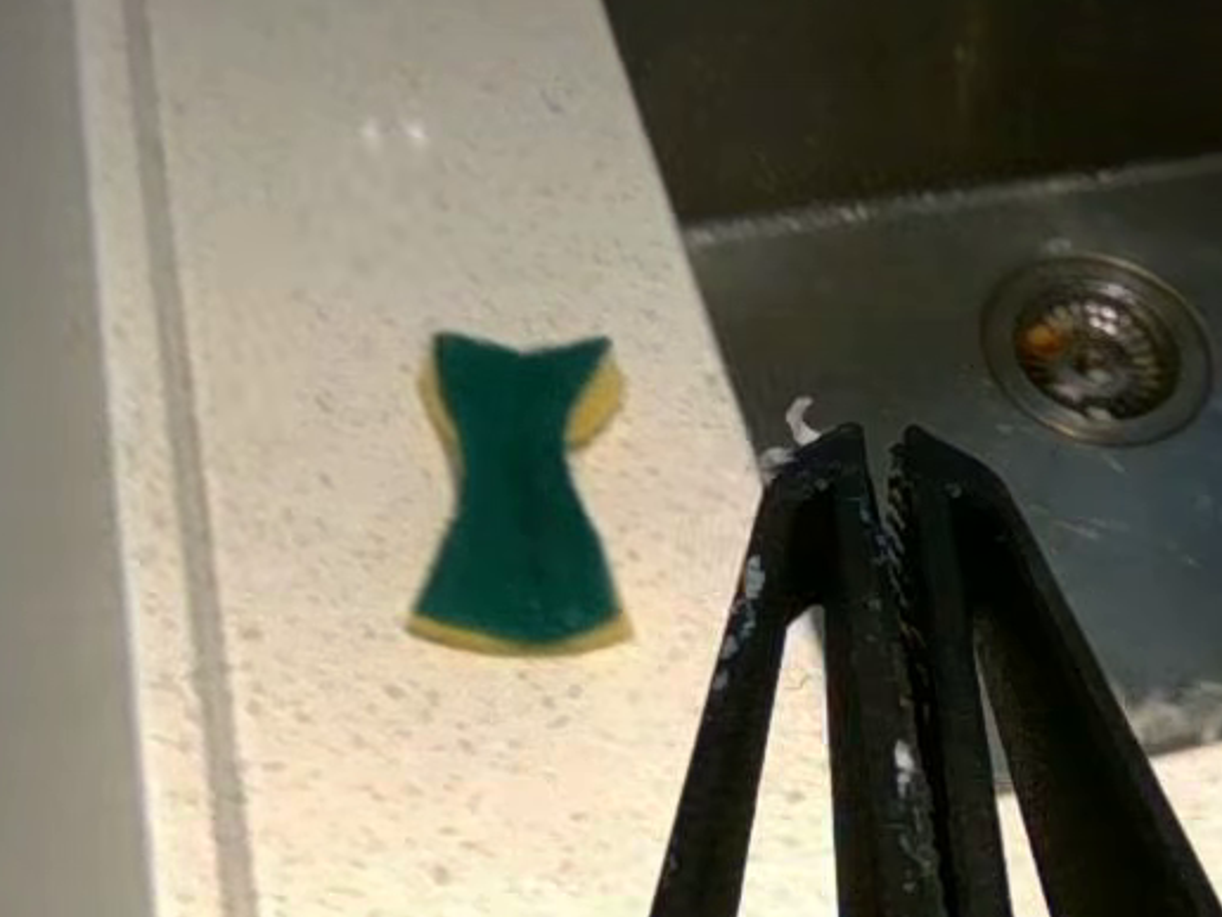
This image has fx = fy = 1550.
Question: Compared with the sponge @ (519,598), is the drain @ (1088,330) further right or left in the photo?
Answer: right

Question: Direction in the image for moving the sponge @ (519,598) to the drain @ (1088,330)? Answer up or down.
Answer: up

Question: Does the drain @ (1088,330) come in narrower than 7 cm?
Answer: no

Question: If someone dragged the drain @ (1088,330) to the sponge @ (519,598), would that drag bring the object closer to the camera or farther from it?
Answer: closer

